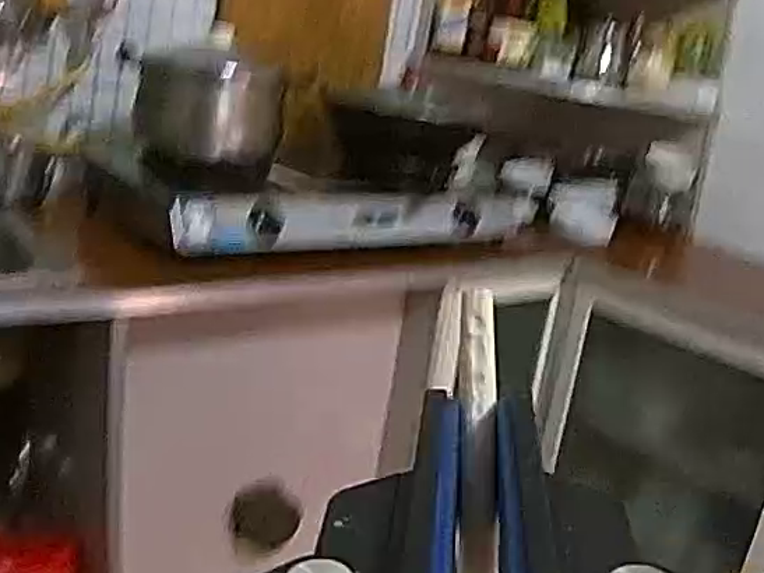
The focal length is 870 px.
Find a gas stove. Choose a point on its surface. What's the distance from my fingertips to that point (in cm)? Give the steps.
Where the fingertips would meet: at (473, 432), depth ≈ 13.1 cm
Gas stove: at (268, 214), depth ≈ 120.5 cm
Ahead = object depth - fingertip depth = 120.5 - 13.1 = 107.4 cm
Right of the fingertips ≈ -29.2 cm
Down from the fingertips ≈ -2.4 cm
Straight-line distance = sqrt(ahead^2 + right^2 + down^2) = sqrt(107.4^2 + (-29.2)^2 + (-2.4)^2) = 111.3 cm
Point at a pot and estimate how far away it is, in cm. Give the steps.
Pixel: (207, 106)
Opposite edges: (203, 167), (212, 36)
Span in pixels = sqrt((212 - 203)^2 + (167 - 36)^2) = 131 px
True span ≈ 20.0 cm
Depth = focal length * true span / span in pixels = 870 * 20.0 / 131 = 132.8 cm
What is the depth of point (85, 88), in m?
1.443
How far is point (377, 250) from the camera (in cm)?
138.7
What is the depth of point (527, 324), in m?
1.612
